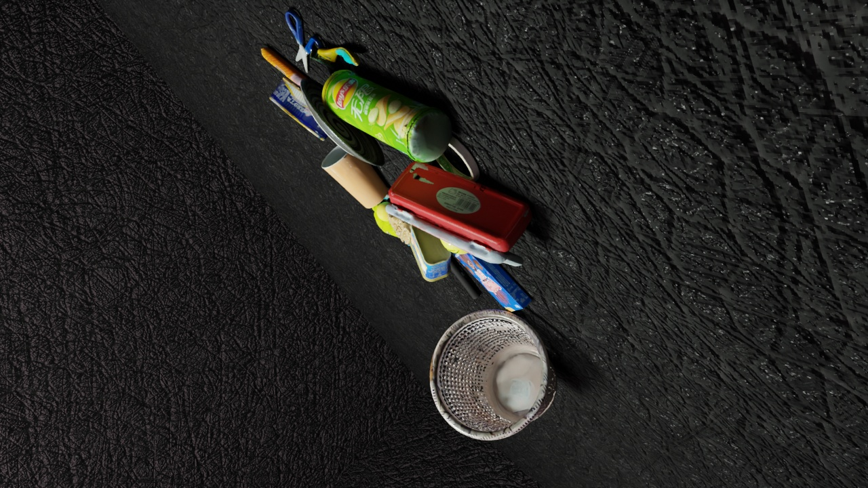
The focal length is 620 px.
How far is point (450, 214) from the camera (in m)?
0.81
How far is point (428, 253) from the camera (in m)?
1.12
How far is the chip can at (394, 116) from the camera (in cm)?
84.5
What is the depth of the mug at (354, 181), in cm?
119.9
